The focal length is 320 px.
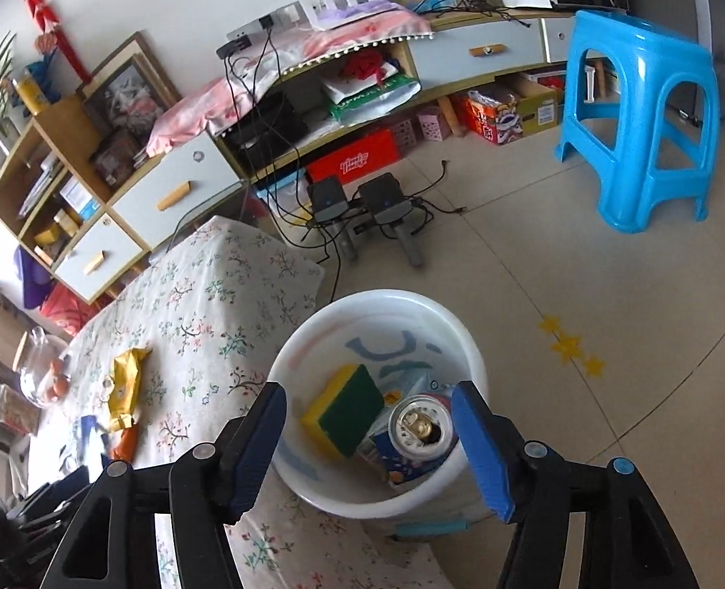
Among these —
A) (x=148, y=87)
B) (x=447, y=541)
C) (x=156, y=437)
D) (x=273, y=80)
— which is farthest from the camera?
(x=148, y=87)

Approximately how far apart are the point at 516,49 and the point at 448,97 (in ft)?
0.95

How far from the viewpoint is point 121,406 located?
291 millimetres

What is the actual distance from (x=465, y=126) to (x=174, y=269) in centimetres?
95.1

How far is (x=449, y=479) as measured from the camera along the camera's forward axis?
0.579ft

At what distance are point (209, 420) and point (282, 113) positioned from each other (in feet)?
2.48

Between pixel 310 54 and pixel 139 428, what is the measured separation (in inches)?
33.70

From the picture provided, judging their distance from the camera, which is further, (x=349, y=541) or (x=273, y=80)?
(x=273, y=80)

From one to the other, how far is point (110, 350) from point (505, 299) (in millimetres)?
705

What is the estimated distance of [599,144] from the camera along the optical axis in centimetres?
52.0

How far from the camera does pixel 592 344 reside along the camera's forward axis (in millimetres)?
456

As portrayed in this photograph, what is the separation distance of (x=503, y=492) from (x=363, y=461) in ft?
0.92

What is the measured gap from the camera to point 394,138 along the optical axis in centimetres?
90.9

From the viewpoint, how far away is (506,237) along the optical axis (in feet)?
2.13

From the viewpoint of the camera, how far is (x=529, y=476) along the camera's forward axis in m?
0.06

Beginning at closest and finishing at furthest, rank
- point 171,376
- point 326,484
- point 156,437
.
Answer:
point 326,484 → point 156,437 → point 171,376

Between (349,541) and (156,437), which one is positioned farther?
(156,437)

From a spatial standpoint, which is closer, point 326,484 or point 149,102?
point 326,484

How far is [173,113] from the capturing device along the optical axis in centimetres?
70.7

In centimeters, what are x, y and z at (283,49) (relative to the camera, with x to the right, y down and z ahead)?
(-20.9, -64.1, 64.1)

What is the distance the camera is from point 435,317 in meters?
0.25

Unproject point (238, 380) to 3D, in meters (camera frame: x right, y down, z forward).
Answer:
(-0.115, 0.079, 0.275)

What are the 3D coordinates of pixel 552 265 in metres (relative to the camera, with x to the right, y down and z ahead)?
(0.387, -0.062, 0.572)
